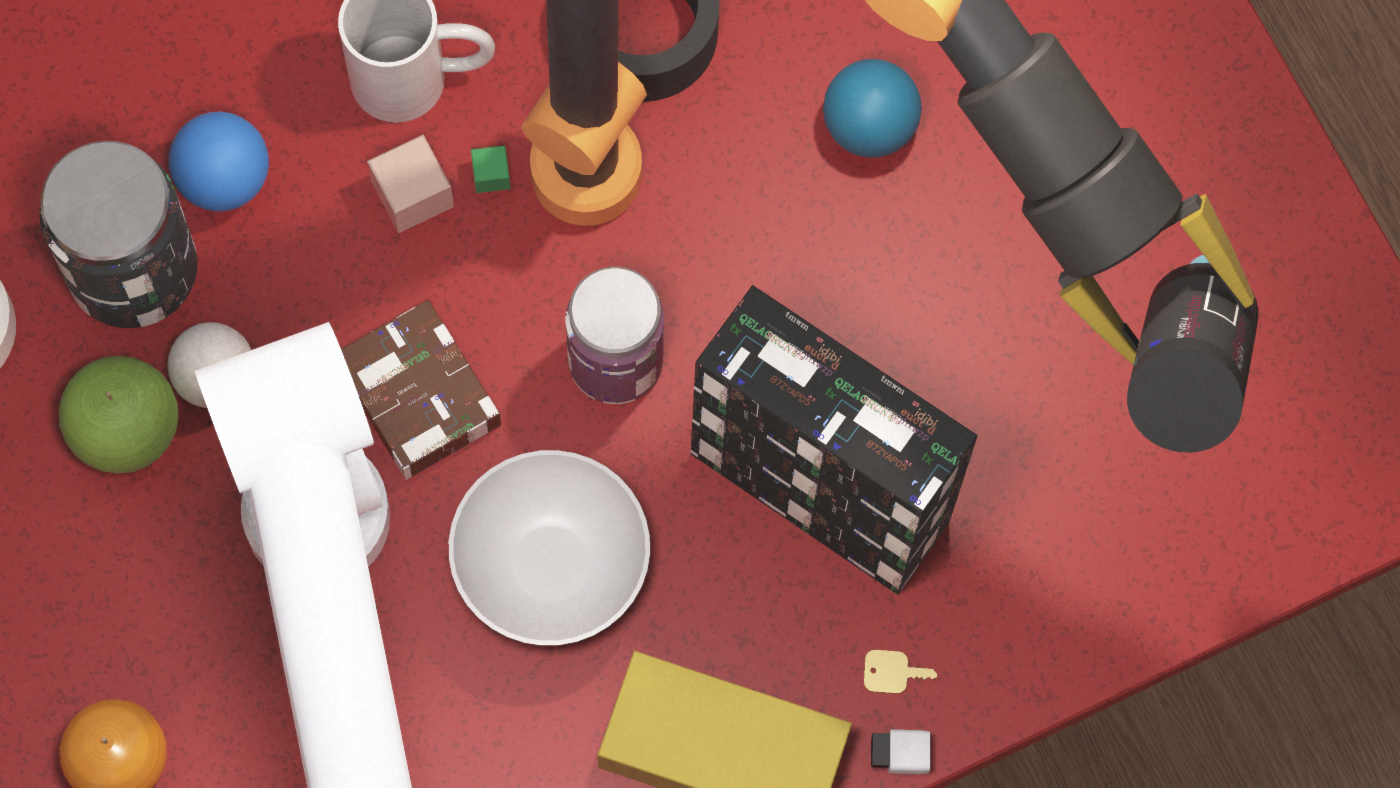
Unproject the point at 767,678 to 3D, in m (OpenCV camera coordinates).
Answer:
(0.044, 0.186, 2.295)

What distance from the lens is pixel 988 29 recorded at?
194.9cm

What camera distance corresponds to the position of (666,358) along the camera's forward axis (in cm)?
235.8

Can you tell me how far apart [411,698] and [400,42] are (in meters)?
0.459

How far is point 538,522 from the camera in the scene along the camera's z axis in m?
2.319

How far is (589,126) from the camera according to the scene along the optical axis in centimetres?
225.1

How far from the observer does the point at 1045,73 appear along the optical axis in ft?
6.395

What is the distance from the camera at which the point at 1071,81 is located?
1.959 m

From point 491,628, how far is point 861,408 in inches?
12.62

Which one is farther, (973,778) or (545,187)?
(973,778)

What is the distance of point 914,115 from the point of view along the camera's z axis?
7.746 feet

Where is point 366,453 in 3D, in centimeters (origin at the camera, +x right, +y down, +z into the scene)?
(-22.1, 4.0, 233.5)

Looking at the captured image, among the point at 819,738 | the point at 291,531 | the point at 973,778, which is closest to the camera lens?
the point at 291,531

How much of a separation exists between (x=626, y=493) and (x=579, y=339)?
0.108 meters

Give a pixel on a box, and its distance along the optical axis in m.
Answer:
(827, 439), 2.131 m

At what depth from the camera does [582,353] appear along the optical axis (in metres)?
2.263

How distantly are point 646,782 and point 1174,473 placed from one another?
40.9cm

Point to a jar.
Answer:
(615, 335)

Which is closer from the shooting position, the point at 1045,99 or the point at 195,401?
the point at 1045,99
